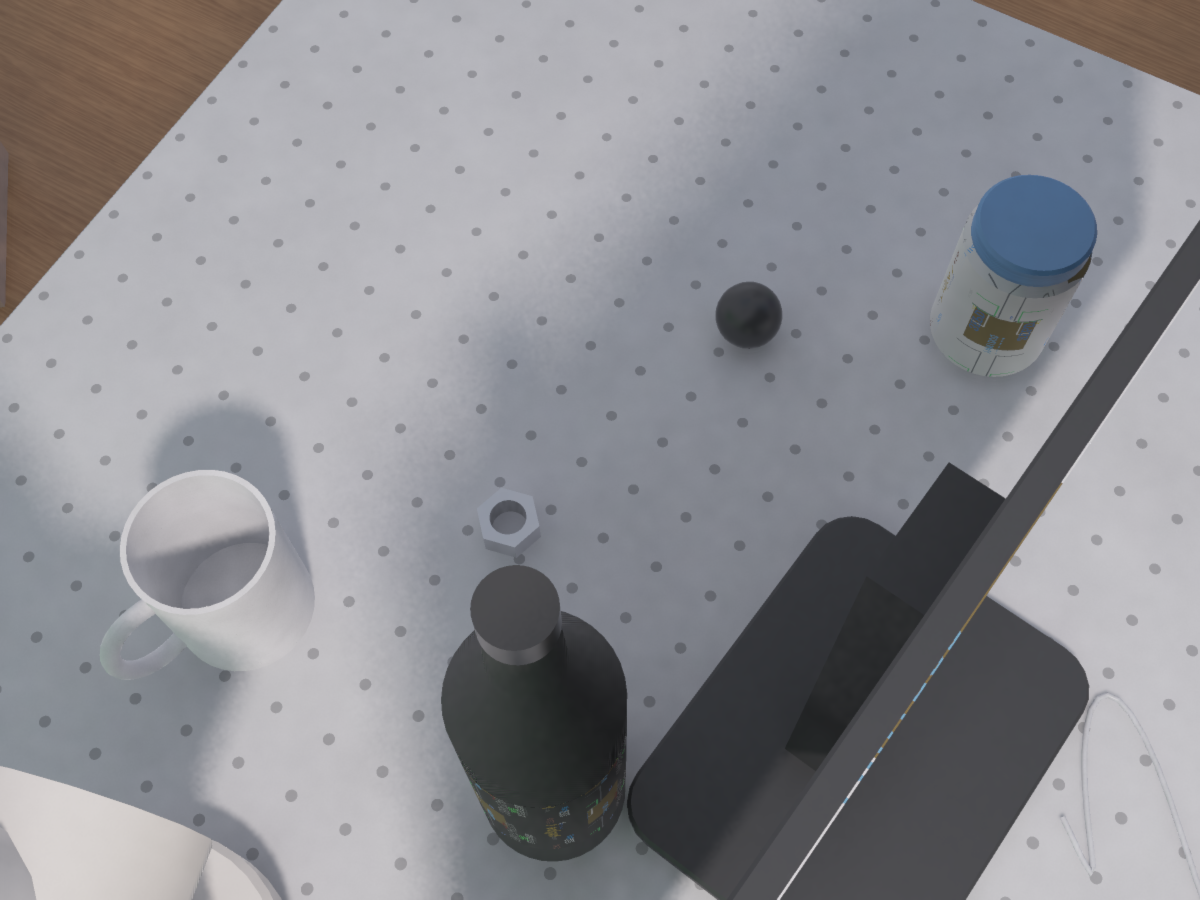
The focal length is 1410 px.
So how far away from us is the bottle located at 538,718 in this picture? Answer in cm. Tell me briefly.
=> Roughly 52.8 centimetres.
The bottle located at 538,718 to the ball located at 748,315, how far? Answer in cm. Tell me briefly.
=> Estimated: 35.8 centimetres.
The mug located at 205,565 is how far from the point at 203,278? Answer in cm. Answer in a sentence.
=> That's roughly 19.3 centimetres.
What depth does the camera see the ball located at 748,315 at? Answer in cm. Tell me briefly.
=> 81.8 centimetres.
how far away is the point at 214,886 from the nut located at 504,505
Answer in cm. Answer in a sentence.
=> I'd say 25.2 centimetres.
